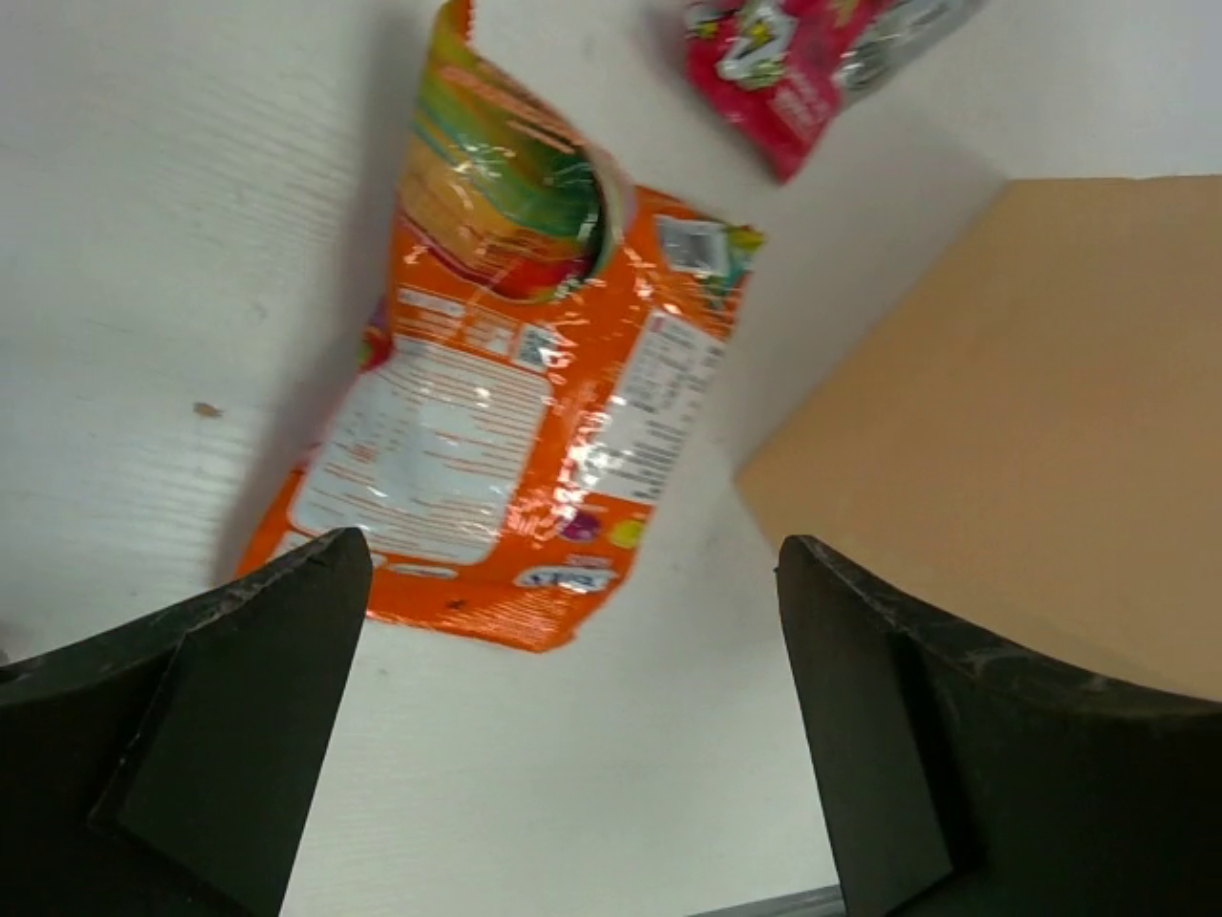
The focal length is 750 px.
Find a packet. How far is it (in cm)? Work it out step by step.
Location: (554, 323)
Edge pixels: (423, 625), (594, 148)
Apparent size = sqrt((594 - 423)^2 + (625 - 148)^2) = 507 px
Actual size ≈ 14.5 cm
Depth = focal length * actual size / apparent size = 750 * 14.5 / 507 = 21.4 cm
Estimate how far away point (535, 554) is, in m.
0.228
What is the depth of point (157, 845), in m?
0.081
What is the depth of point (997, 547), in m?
0.231
